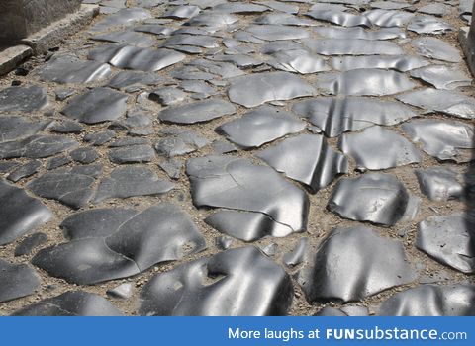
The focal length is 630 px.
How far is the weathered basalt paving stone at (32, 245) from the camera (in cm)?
236.3
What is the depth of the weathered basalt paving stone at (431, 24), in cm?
462.5
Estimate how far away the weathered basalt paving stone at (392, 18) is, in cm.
480.5
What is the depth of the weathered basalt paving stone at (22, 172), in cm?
286.2
